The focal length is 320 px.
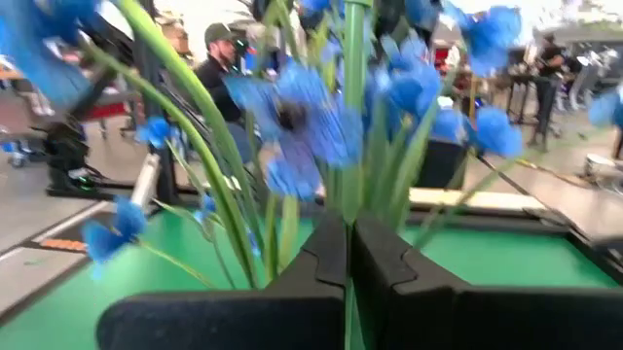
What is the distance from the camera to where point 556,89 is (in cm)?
415.3

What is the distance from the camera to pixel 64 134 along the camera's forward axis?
63.5 cm

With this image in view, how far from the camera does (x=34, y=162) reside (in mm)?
3403

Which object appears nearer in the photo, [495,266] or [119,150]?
[495,266]

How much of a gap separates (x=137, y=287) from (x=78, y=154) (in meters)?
0.423

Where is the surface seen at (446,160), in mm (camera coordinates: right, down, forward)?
(1028, -87, 2362)

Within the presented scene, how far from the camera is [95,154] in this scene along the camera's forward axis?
3.631 m

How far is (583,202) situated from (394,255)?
3.643 meters

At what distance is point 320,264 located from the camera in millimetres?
67

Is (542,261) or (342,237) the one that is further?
(542,261)

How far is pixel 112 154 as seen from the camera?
3.643 meters

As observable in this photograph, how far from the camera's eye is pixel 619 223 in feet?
7.993

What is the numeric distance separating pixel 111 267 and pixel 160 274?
0.250 ft

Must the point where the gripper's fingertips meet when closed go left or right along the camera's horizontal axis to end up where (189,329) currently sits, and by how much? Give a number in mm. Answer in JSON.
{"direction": "left", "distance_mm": 24}

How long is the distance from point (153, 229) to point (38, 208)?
2629mm

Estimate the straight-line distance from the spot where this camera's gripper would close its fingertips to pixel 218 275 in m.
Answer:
0.367

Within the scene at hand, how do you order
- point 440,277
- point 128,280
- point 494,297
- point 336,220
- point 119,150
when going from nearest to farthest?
1. point 494,297
2. point 440,277
3. point 336,220
4. point 128,280
5. point 119,150

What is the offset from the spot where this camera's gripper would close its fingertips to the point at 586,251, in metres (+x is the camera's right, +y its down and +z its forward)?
(0.409, 0.101, 0.364)

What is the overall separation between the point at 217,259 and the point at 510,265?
0.425 m

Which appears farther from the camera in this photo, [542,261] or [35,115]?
[35,115]

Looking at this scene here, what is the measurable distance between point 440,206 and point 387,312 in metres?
0.600

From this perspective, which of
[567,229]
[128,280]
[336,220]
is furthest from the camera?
[567,229]

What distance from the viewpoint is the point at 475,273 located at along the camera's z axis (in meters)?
0.436

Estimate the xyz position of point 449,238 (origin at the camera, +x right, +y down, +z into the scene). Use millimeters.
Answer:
(233, 111, 524)

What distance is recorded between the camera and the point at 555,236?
52.7 centimetres

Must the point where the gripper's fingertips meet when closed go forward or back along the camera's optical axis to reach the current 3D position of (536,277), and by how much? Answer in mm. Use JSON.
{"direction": "forward", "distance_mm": 318}

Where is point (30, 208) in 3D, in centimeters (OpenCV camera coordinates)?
(-215.5, 28.1, 241.6)
